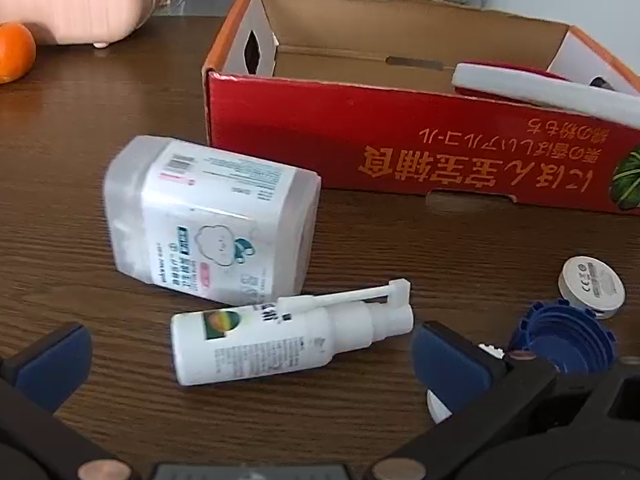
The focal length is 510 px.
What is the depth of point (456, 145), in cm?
26.7
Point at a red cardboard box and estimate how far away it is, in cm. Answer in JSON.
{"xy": [352, 58], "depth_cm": 46.9}
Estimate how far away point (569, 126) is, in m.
0.248
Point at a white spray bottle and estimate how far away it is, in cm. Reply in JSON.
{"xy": [299, 332], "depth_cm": 18.4}
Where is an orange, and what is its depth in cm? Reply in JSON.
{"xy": [3, 52], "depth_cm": 40.2}
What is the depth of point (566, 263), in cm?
23.6
